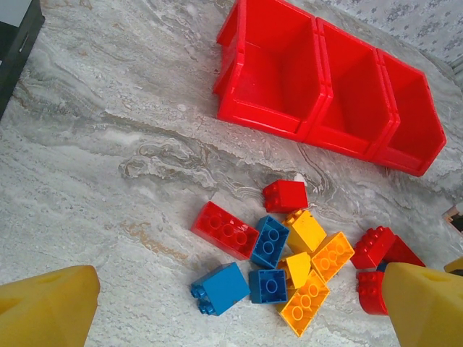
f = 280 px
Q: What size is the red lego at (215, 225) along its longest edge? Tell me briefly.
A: Around 6.7 centimeters long.
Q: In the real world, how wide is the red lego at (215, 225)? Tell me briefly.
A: I'd say 3.5 centimeters.
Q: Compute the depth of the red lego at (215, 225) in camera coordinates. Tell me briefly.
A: 28.7 centimeters.
